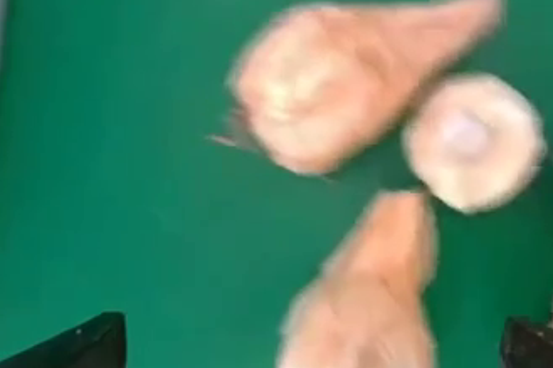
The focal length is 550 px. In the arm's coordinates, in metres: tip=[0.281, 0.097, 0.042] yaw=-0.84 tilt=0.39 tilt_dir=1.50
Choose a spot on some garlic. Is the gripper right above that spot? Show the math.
Garlic: at (473, 131)
Spot straight below the gripper: (338, 315)
Error right in the picture ~ 0.031 m
Error up in the picture ~ 0.045 m
Picture right, in the arm's axes = (cos(yaw), sin(yaw)) = (cos(-0.84), sin(-0.84)) = (0.667, -0.745)
Picture up, in the arm's axes = (-sin(yaw), cos(yaw)) = (0.745, 0.667)
Move = error right * picture right + error up * picture up = 0.031 * (0.667, -0.745) + 0.045 * (0.745, 0.667) = (0.054, 0.007) m
Target = tip + move = (0.281, 0.097) + (0.054, 0.007) = (0.335, 0.104) m
Distance to move = sqrt(0.054**2 + 0.007**2) = 0.054 m
Lined up (within 0.02 m)? 0.054 >= 0.02, so no
